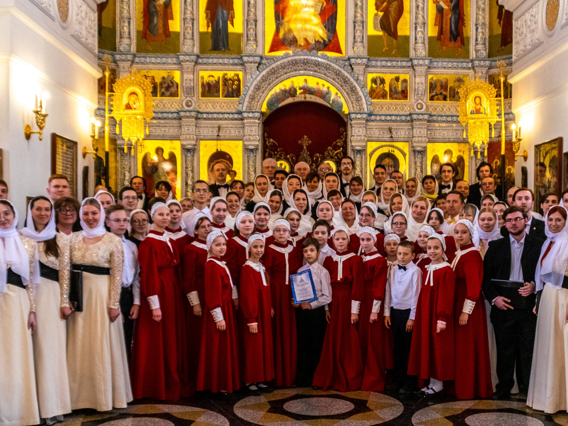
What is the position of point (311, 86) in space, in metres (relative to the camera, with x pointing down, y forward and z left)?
(-3.11, 15.51, -0.68)

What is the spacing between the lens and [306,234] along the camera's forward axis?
7.37m

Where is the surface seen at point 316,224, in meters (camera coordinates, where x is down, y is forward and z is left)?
(0.12, 6.68, -0.35)

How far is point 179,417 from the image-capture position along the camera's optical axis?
553 centimetres

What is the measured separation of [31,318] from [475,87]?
10.3 metres

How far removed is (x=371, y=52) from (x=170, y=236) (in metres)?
10.4

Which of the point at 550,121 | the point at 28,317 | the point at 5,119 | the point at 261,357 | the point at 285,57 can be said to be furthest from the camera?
the point at 285,57

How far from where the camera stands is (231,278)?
6.34 metres

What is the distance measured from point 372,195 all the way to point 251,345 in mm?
2643

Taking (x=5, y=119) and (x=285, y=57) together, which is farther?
(x=285, y=57)

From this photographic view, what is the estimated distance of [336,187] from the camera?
8665mm

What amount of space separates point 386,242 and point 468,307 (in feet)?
3.59

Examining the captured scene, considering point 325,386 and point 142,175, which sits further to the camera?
point 142,175

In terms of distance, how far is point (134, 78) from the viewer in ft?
43.1

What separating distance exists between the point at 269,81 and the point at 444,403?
10.9 metres

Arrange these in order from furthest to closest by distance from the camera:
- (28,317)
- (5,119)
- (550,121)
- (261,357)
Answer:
(550,121) → (5,119) → (261,357) → (28,317)

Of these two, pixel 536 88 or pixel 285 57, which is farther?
pixel 285 57

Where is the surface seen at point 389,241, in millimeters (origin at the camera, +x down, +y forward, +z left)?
(293, 6362, -1081)

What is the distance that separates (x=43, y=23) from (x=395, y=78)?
8.25 m

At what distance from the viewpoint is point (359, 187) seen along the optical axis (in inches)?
341

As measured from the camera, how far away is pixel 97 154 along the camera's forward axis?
13.9 meters

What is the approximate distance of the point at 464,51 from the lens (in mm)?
15459

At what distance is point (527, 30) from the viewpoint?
12.9 meters
